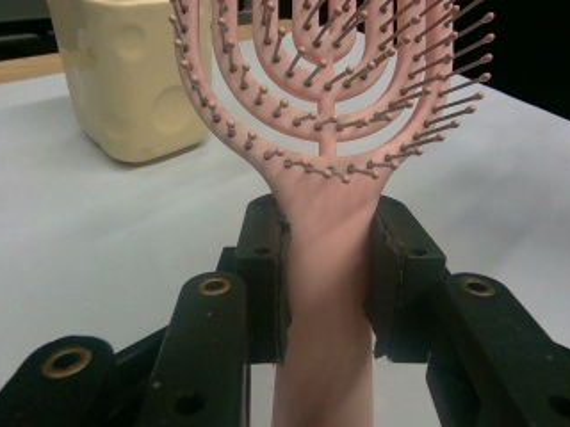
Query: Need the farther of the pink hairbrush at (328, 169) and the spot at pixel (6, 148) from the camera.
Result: spot at pixel (6, 148)
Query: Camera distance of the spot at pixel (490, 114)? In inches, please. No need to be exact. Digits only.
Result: 17
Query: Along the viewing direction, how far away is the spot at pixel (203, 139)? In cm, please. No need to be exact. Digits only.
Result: 32
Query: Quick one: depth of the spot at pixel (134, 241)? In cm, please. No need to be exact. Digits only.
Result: 23
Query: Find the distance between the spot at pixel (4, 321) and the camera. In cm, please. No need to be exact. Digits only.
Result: 18
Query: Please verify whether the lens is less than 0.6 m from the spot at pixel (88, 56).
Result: Yes
